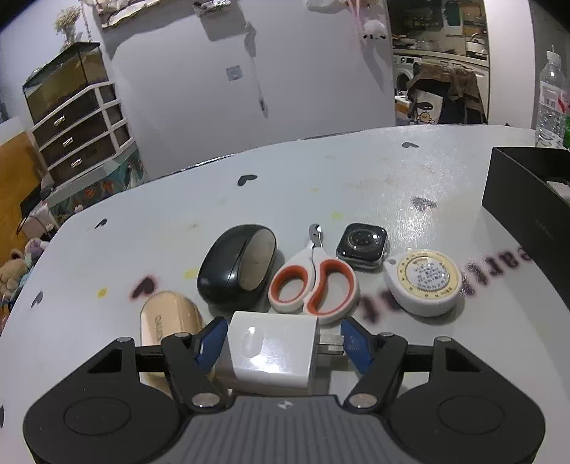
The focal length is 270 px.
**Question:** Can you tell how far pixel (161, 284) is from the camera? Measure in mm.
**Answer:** 222 mm.

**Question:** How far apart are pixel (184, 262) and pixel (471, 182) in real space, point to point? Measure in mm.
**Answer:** 338 mm.

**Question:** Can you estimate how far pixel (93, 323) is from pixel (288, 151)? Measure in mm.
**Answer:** 346 mm.

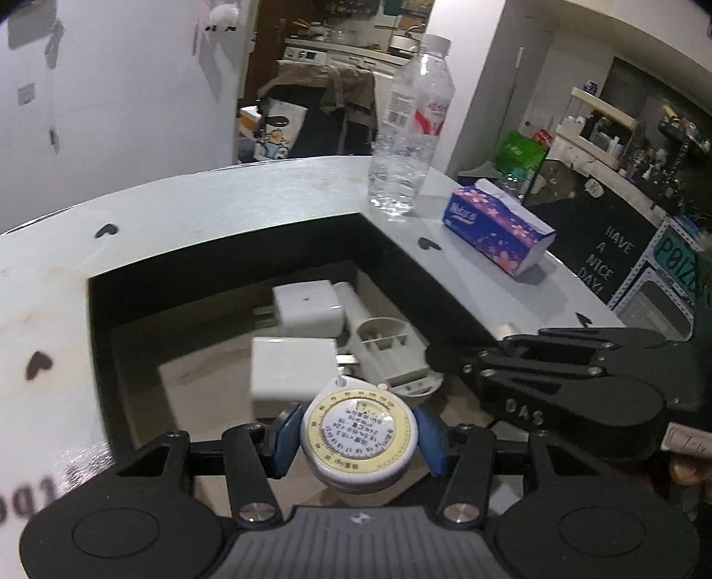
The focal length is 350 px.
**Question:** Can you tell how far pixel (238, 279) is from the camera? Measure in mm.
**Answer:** 223 mm.

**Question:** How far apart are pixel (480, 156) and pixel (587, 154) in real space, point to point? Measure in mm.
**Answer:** 639 mm.

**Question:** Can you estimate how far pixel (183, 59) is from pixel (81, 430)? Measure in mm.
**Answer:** 989 mm.

